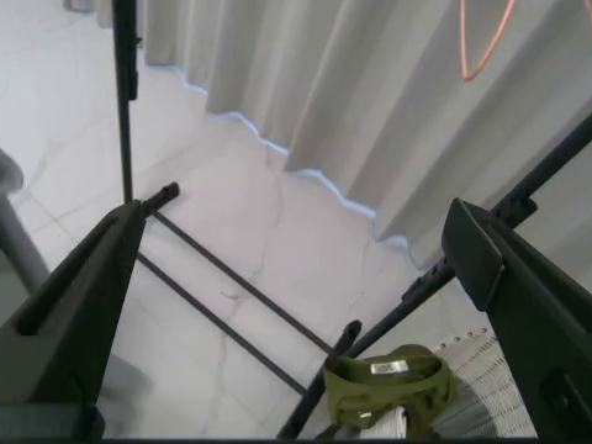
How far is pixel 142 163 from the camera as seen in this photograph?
1.321 m

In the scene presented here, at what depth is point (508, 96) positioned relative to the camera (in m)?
0.995

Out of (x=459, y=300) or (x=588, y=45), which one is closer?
(x=588, y=45)

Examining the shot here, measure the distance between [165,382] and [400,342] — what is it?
671 millimetres

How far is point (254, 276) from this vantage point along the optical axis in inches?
46.66

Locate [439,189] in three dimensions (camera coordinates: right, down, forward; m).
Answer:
(0.423, -0.097, 1.218)

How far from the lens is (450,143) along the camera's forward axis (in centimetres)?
110.1

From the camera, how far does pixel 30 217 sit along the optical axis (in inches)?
42.66

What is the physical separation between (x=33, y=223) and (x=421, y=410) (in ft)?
3.531

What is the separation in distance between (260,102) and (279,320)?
2.717 feet

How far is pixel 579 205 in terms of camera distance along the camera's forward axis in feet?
3.407

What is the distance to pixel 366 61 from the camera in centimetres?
118.9

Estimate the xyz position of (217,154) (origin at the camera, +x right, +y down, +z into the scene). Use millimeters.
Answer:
(-289, -247, 1449)

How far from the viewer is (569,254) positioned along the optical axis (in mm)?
1115

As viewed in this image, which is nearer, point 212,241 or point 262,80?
point 212,241

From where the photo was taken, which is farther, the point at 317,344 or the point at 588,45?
the point at 317,344

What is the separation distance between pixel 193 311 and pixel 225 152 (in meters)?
0.646

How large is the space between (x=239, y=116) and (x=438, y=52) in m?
0.802

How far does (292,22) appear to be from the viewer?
4.079 ft

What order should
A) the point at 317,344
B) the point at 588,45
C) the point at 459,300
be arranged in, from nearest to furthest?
the point at 588,45, the point at 317,344, the point at 459,300

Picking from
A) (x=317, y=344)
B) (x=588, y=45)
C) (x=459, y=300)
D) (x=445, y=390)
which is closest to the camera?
(x=445, y=390)

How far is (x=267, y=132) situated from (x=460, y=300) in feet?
2.975

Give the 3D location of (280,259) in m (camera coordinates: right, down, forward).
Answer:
(-0.050, 0.117, 1.250)
